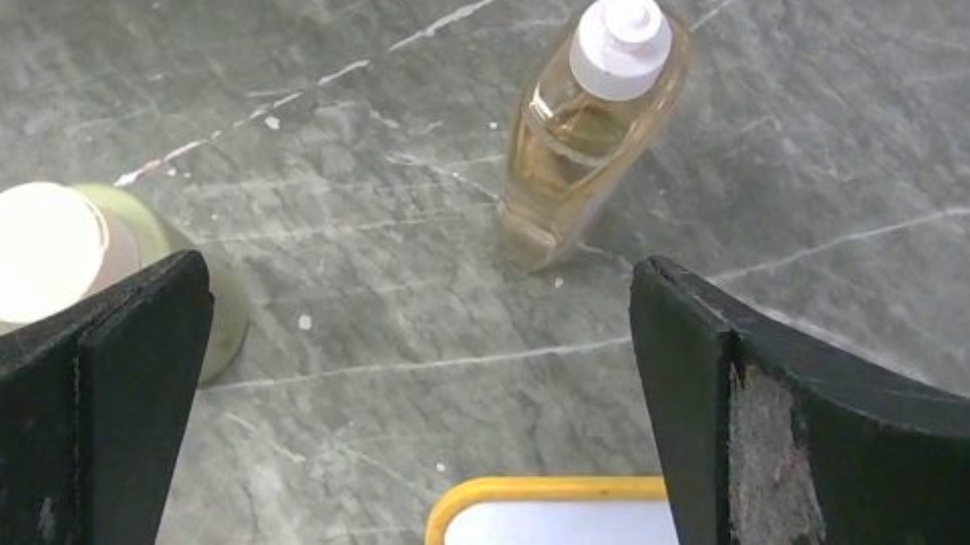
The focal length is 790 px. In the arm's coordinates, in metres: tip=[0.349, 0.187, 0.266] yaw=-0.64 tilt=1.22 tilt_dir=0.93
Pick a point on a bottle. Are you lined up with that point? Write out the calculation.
Bottle: at (602, 97)
Where the gripper would land if lowered vertically: (446, 380)
Offset right in the image ≈ 0.054 m
Offset up in the image ≈ 0.079 m
Image right, in the arm's axes = (cos(yaw), sin(yaw)) = (cos(-0.64), sin(-0.64)) = (0.802, -0.597)
Image up, in the arm's axes = (-sin(yaw), cos(yaw)) = (0.597, 0.802)
Move = offset right * image right + offset up * image up = 0.054 * (0.802, -0.597) + 0.079 * (0.597, 0.802) = (0.090, 0.031) m
Goal = tip + move = (0.349, 0.187) + (0.090, 0.031) = (0.439, 0.218) m
Distance to move = sqrt(0.090^2 + 0.031^2) = 0.095 m
Lined up (within 0.02 m)? 0.095 >= 0.02, so no
